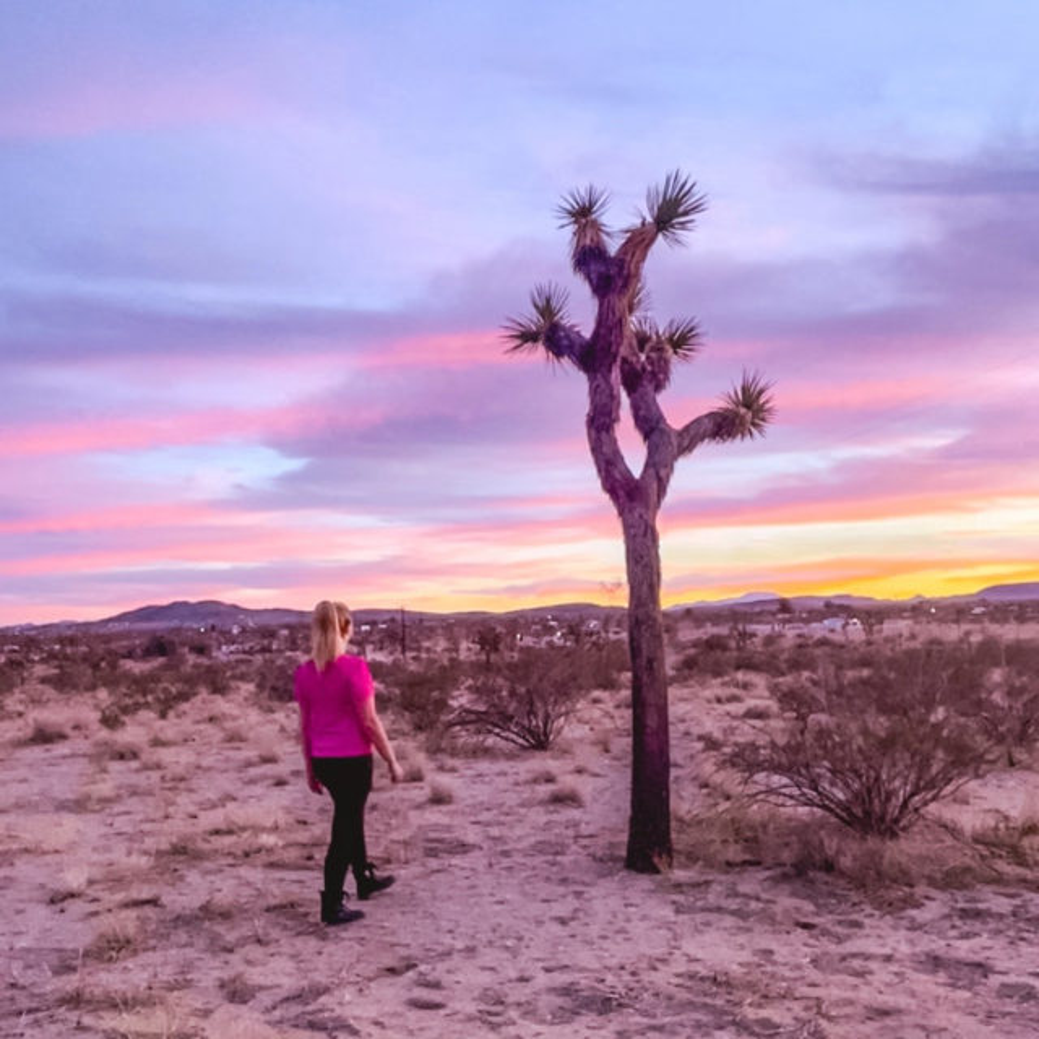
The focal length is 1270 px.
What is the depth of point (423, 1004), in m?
7.102
